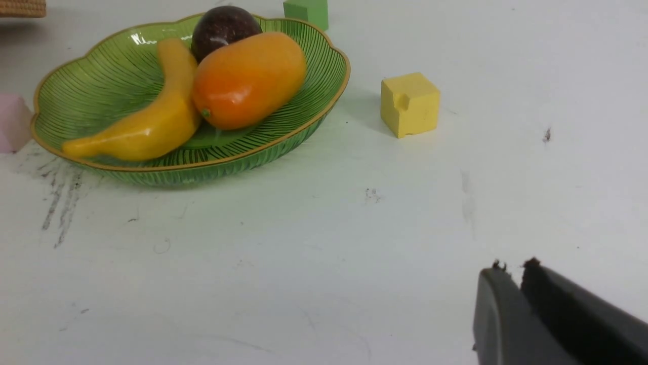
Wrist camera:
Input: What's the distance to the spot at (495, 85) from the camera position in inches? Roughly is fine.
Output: Estimated at 16 inches.
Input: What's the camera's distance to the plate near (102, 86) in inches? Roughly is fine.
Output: The camera is 15 inches from the plate near (102, 86).
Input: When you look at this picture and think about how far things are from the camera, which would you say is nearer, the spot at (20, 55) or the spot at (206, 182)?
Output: The spot at (206, 182), it seems.
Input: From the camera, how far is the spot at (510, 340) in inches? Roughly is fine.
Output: It's roughly 3 inches from the lens.
